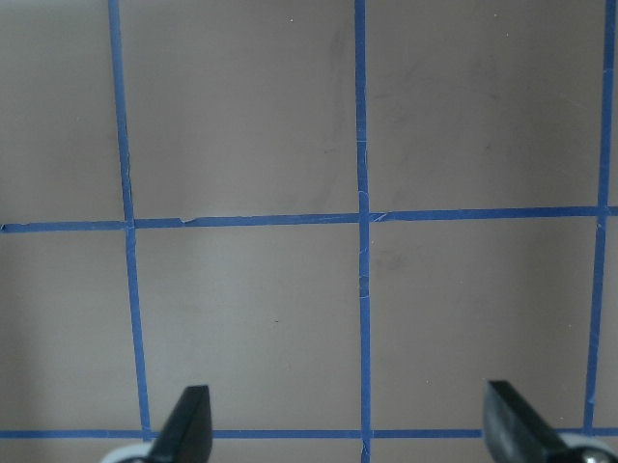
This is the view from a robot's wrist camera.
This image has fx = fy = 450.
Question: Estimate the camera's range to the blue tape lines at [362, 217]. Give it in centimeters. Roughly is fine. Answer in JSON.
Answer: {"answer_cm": 46}

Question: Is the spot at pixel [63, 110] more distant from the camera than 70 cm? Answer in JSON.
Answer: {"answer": false}

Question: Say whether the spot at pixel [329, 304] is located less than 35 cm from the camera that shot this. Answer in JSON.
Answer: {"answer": false}

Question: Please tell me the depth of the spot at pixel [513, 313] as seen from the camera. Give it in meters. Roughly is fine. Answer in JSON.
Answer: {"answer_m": 0.46}

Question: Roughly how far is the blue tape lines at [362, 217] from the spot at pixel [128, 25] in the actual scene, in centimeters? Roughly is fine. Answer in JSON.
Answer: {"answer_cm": 30}

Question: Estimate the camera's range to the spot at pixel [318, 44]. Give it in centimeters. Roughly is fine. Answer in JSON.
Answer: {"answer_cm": 44}

